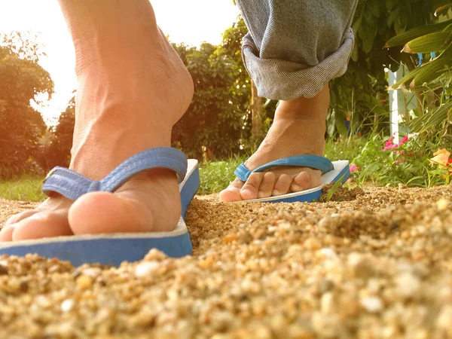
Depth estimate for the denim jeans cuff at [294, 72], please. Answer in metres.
1.030 metres
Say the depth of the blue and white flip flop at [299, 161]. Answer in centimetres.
105.5 centimetres
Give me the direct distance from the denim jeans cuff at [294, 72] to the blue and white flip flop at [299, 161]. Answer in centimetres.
13.6 centimetres
